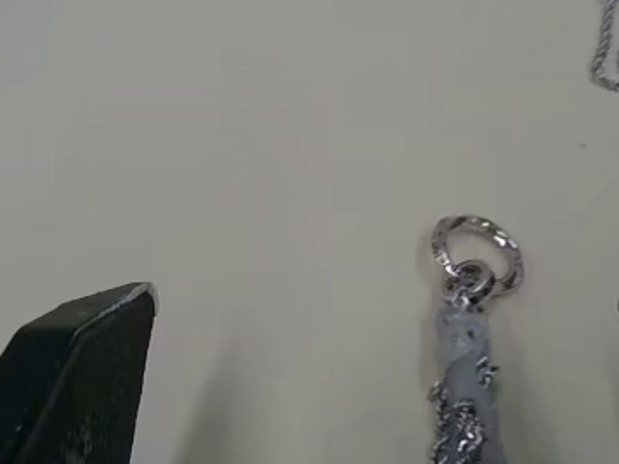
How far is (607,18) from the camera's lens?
20.8cm

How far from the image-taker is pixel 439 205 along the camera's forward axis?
158 millimetres

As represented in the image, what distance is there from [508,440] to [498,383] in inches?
0.45

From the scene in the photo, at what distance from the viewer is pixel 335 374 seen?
0.13 meters

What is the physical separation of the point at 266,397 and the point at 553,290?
63 mm

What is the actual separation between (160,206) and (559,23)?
0.13 metres

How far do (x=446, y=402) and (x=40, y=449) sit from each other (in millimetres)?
80

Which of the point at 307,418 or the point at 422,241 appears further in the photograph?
the point at 422,241

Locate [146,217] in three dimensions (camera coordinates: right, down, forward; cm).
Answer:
(-3.8, -0.3, 16.0)

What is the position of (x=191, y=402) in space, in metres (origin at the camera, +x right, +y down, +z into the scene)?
(-0.022, 0.032, 0.128)

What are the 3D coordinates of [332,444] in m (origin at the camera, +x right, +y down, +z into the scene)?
(0.004, 0.038, 0.122)

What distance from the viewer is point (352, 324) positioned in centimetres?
13.8

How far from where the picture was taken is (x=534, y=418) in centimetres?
12.3

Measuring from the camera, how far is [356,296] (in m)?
0.14

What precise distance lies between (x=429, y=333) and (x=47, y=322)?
79mm

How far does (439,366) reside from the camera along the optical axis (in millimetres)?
130

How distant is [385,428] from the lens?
4.84 inches

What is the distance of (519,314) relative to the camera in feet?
0.45

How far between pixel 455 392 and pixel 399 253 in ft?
0.12
